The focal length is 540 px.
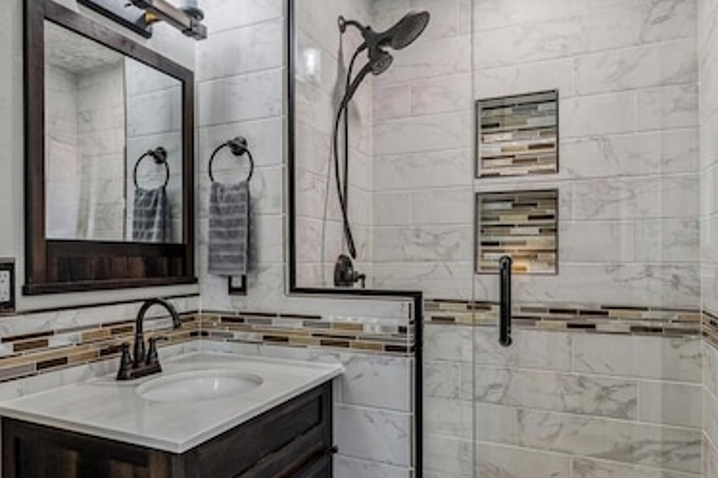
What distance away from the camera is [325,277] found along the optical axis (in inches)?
76.8

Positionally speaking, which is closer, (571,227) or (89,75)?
(89,75)

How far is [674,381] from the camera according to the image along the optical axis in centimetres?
213

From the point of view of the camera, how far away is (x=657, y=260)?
2.16m

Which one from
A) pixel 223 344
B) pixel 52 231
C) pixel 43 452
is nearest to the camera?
pixel 43 452

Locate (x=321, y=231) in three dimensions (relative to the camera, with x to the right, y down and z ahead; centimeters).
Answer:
(-15, -2, 202)

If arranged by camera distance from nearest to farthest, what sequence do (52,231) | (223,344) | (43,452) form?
(43,452) < (52,231) < (223,344)

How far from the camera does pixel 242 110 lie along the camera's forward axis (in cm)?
191

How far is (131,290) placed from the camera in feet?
5.29

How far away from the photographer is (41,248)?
4.22 feet

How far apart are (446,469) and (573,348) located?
0.70 m

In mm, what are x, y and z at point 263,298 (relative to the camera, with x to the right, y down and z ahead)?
(-343, 213, 1867)

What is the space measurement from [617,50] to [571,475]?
63.7 inches

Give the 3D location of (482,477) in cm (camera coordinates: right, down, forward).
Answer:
(47, 93, 216)

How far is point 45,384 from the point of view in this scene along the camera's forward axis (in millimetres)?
1280

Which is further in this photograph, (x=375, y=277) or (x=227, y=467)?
(x=375, y=277)

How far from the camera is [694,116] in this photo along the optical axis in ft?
7.03

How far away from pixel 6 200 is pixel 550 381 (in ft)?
6.57

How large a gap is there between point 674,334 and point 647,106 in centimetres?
83

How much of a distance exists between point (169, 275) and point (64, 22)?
0.83 m

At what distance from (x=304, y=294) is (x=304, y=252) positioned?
17cm

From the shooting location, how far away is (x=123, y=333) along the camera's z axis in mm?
1558

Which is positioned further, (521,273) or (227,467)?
(521,273)
